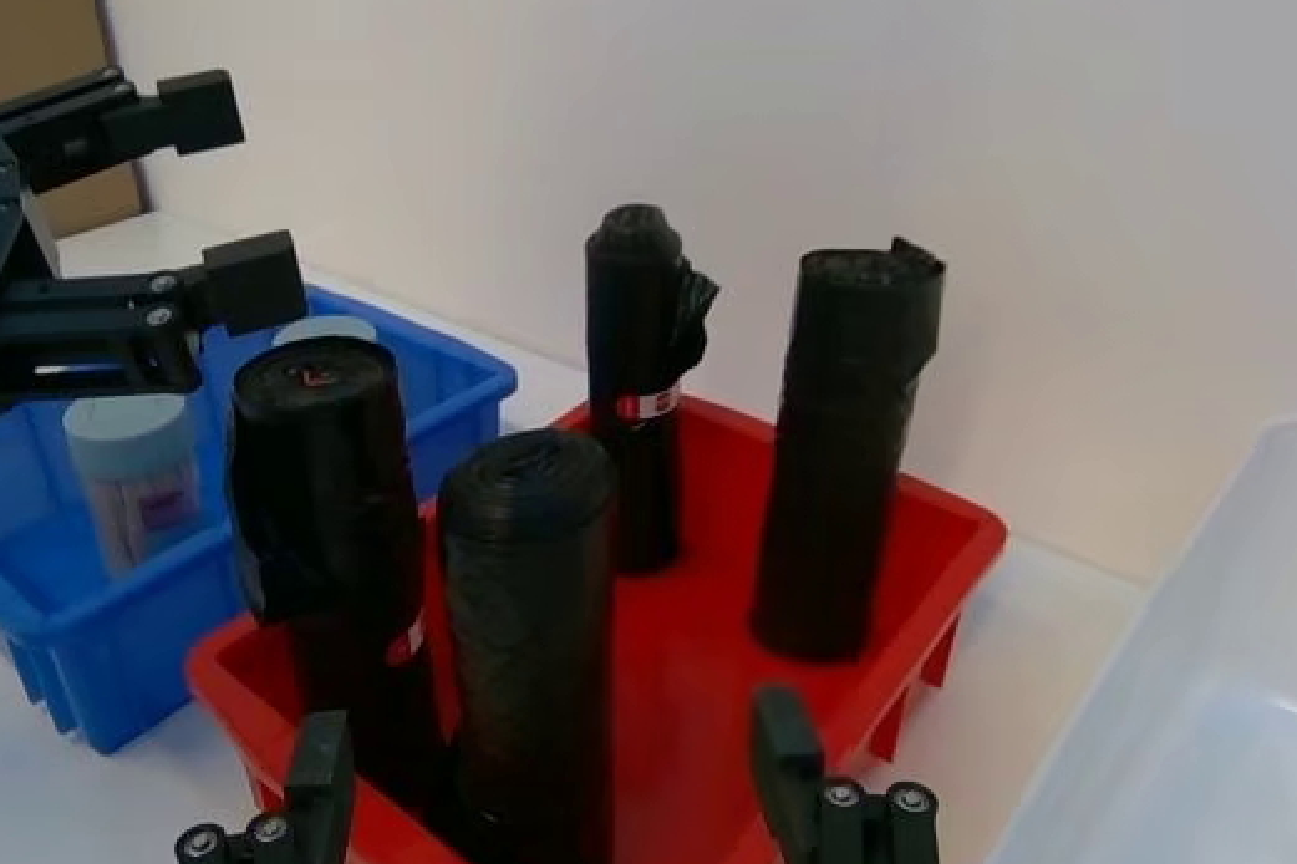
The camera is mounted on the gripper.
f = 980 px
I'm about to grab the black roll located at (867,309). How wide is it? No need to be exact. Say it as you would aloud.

Four centimetres

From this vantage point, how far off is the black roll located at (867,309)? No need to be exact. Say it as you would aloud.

Thirty-one centimetres

